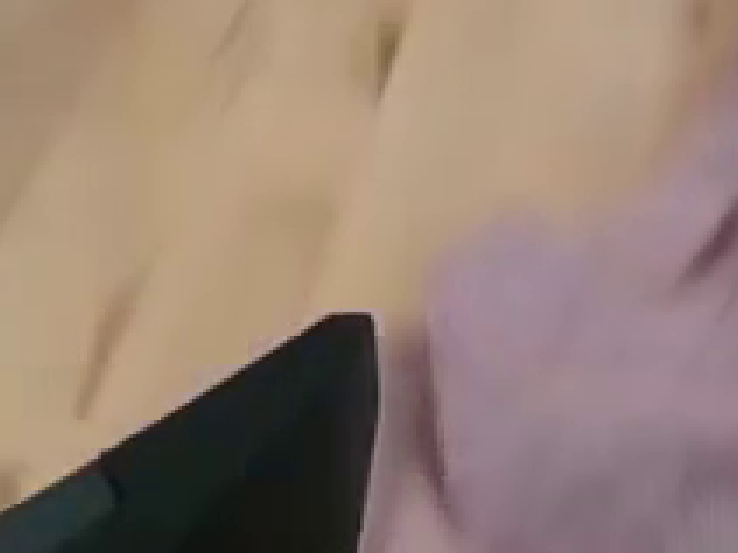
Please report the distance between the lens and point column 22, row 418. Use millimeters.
301 millimeters

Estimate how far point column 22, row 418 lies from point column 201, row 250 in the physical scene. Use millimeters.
67 millimeters

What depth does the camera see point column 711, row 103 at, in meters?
0.380 meters

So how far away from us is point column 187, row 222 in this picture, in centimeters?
34.0 centimeters

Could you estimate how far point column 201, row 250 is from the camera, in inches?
13.2 inches

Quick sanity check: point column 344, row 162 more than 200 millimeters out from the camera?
yes

